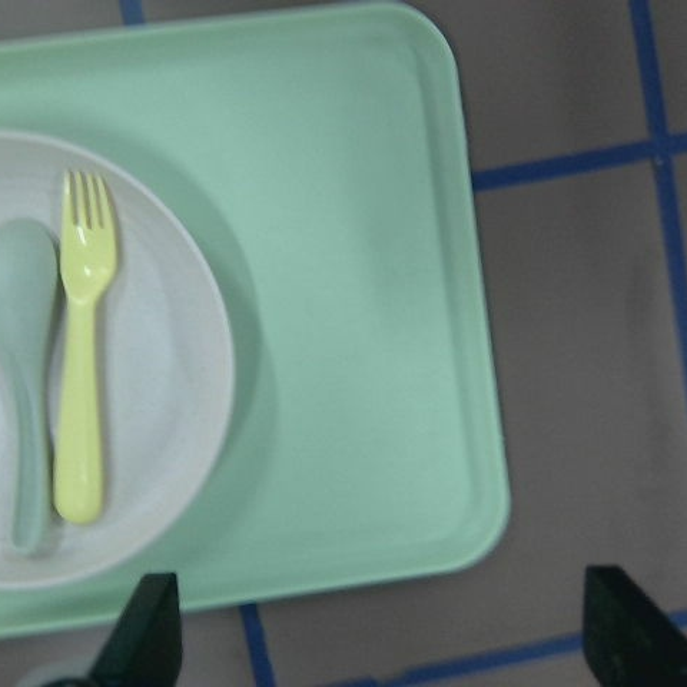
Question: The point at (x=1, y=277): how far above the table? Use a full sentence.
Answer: Relative to the table, the height of the point at (x=1, y=277) is 17 millimetres.

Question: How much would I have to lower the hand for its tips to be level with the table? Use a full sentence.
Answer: To bring its tips level with the table, the hand must descend 167 millimetres.

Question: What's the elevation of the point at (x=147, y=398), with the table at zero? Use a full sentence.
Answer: Relative to the table, the height of the point at (x=147, y=398) is 0 millimetres.

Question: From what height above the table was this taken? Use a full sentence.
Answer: The camera is 322 millimetres above the table.

